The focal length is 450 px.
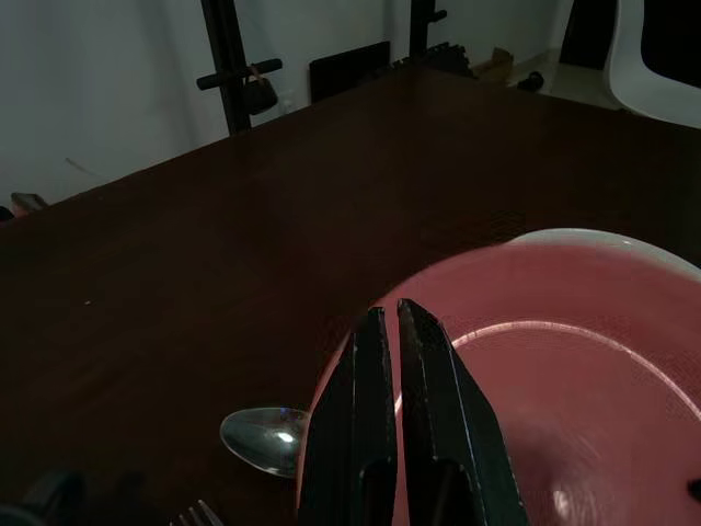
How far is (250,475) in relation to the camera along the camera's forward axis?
0.247 metres

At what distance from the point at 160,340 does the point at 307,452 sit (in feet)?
0.949

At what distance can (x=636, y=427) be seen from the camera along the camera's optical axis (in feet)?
0.507

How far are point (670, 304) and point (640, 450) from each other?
0.176 ft

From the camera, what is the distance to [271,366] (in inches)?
12.01

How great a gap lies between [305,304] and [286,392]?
0.083 meters

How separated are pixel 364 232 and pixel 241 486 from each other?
247 millimetres

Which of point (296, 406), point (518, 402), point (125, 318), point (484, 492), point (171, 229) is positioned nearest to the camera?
point (484, 492)

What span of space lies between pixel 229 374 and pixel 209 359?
0.021 meters

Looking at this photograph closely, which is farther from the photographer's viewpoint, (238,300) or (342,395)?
(238,300)

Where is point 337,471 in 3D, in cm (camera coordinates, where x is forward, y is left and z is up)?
(6.6, 0.3, -3.1)

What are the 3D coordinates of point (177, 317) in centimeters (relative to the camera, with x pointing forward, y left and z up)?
(34.7, 13.8, -4.2)

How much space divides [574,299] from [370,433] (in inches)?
5.35

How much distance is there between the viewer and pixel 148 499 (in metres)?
0.238

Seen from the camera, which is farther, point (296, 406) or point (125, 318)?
point (125, 318)

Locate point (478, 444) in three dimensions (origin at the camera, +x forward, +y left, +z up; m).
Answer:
(0.069, -0.019, -0.028)

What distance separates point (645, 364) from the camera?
165 mm

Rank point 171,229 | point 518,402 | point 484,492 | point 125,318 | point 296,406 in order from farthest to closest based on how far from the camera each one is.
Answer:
point 171,229
point 125,318
point 296,406
point 518,402
point 484,492

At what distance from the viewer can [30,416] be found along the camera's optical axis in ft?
0.927

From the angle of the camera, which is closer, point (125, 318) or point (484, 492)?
point (484, 492)

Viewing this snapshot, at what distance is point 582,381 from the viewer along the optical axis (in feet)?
0.550

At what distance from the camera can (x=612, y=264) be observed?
17.1 centimetres

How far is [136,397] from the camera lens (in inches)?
11.45
